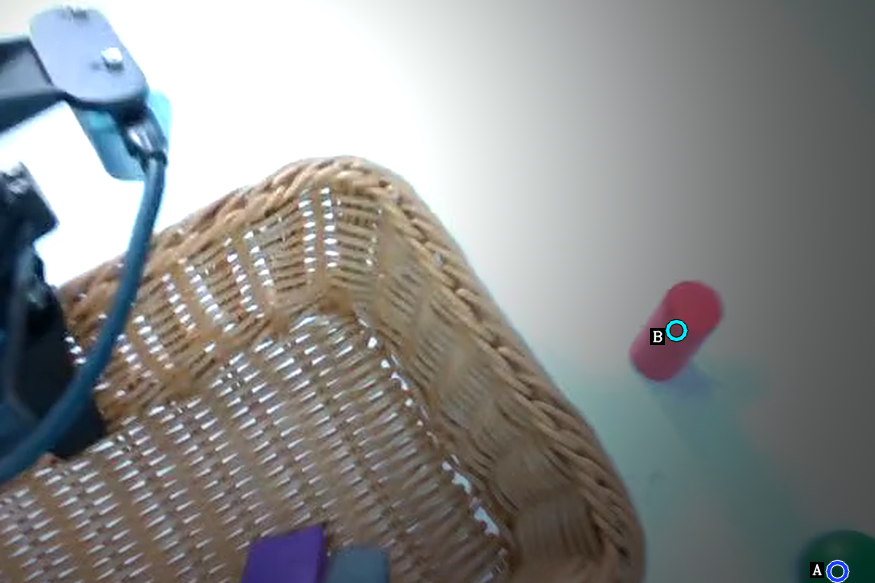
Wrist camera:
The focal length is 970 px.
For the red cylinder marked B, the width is 0.027 metres.
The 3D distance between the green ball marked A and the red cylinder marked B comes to 0.130 metres.
